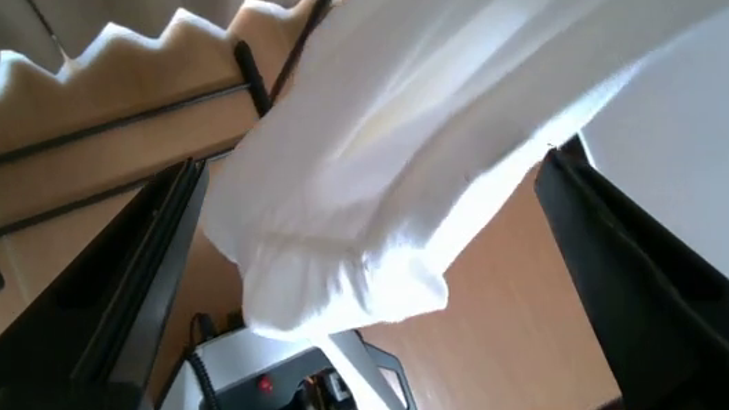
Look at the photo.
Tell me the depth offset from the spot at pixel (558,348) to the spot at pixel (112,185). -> -41.3 centimetres.
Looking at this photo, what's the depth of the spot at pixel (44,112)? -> 106.5 centimetres.
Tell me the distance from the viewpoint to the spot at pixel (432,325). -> 136.8 centimetres.
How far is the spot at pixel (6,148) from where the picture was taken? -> 102.8 centimetres.
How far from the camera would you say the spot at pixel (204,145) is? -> 119.6 centimetres.
